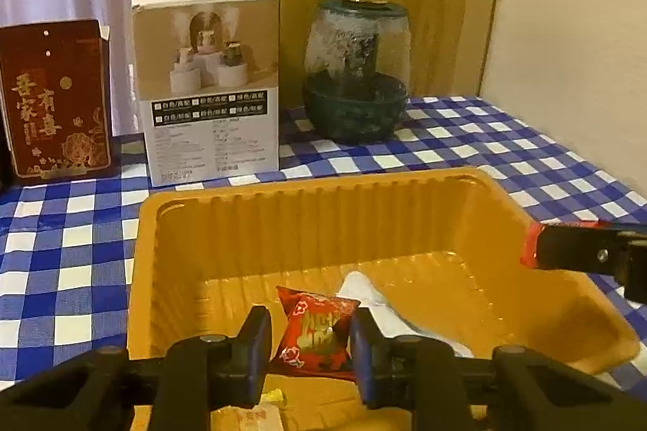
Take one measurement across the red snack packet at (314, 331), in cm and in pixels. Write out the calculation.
Physical span ≈ 2.7 cm
Edge pixels: (310, 376), (318, 294)
Span in the image = √((318 - 310)² + (376 - 294)²) = 82 px
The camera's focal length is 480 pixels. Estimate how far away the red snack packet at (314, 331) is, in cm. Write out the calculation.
Depth = focal length × physical span / span in the image = 480 × 2.7 / 82 = 15.8 cm
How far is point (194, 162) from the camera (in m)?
0.457
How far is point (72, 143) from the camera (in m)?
0.429
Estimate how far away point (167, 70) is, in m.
0.401
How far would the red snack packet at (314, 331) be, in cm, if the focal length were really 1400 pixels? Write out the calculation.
Depth = focal length × physical span / span in the image = 1400 × 2.7 / 82 = 46.1 cm
